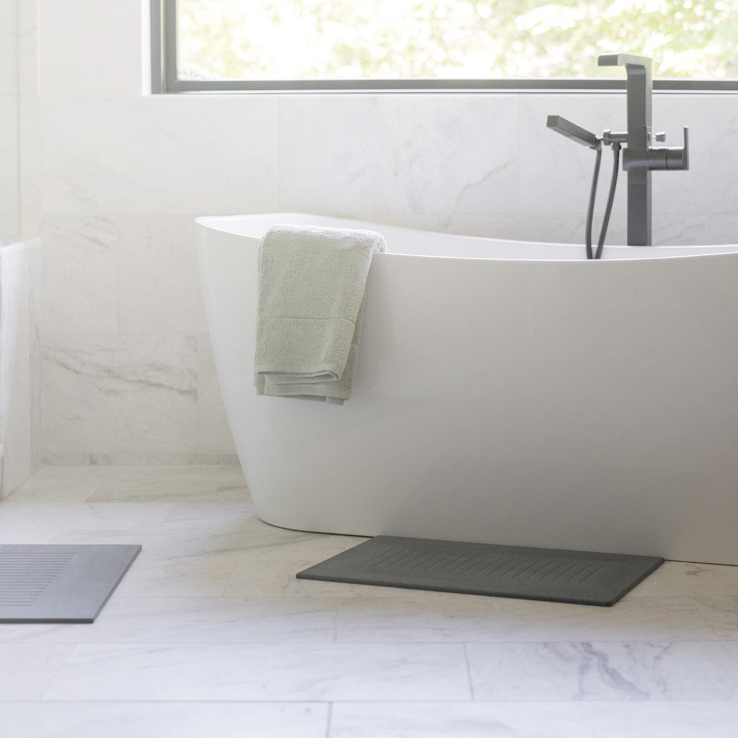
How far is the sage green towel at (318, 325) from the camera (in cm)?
222.3
